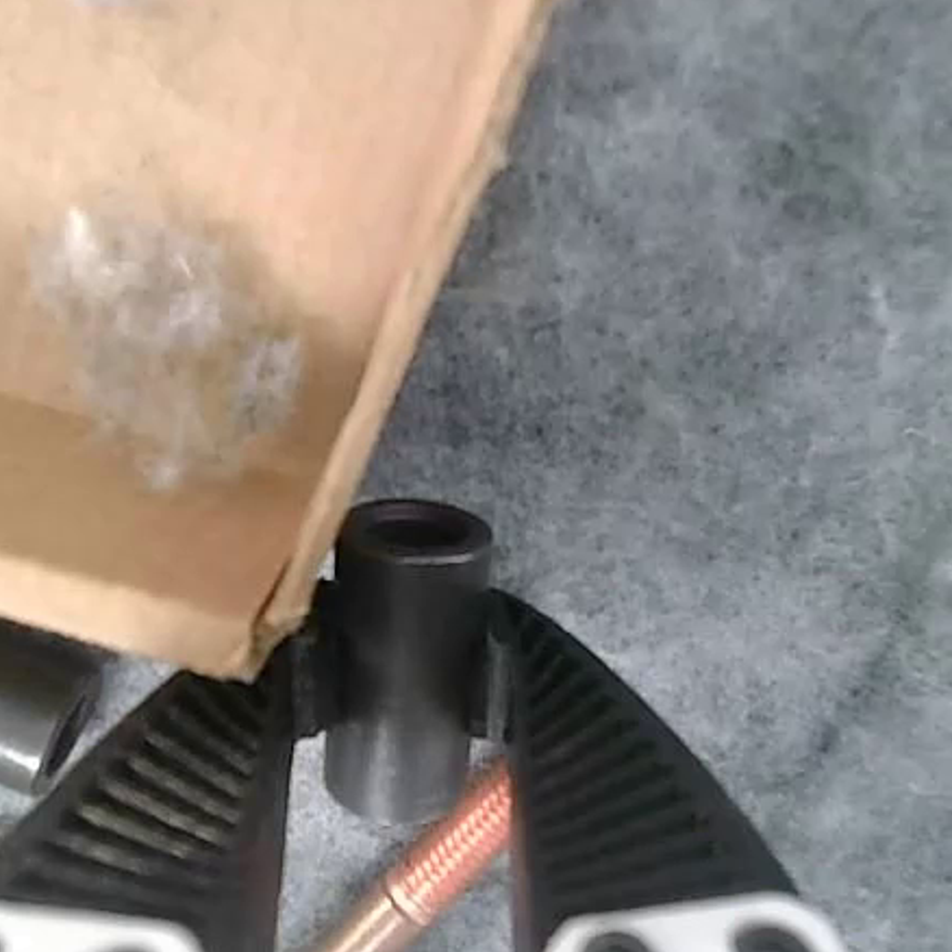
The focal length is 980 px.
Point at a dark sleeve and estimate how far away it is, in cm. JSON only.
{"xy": [401, 687], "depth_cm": 11.2}
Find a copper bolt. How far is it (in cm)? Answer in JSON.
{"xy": [431, 870], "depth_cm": 13.4}
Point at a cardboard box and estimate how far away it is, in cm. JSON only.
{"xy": [81, 483], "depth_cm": 10.4}
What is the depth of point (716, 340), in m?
0.12
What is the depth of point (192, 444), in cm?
11.1
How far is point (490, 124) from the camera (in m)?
0.08
